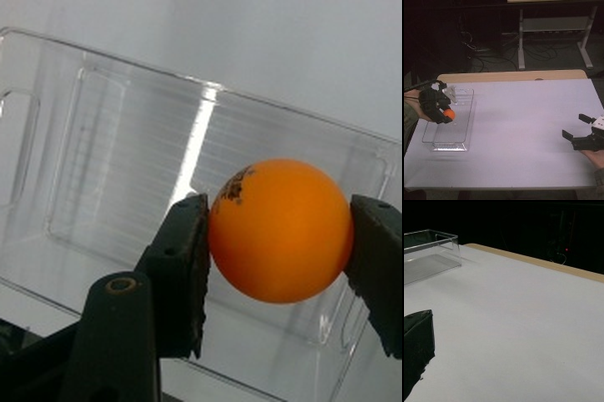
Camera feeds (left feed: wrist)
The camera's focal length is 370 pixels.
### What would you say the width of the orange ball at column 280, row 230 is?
3.3 cm

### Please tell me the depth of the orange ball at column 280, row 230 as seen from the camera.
7.5 cm

